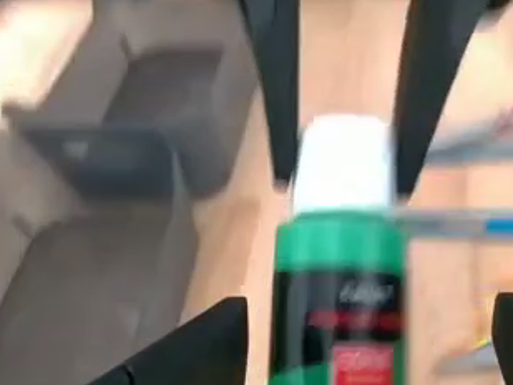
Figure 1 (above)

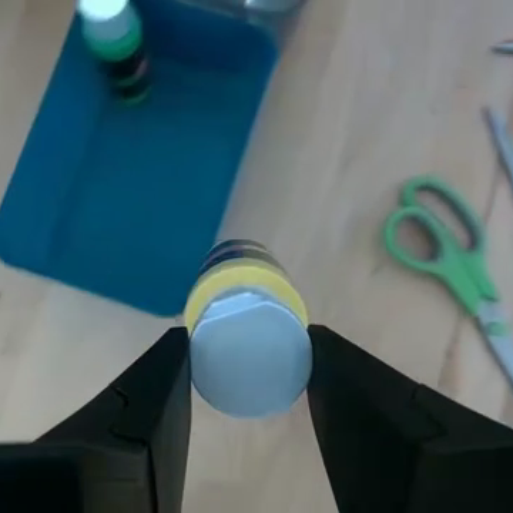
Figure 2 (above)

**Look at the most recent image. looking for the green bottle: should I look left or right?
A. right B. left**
B

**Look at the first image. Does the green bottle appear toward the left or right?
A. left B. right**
B

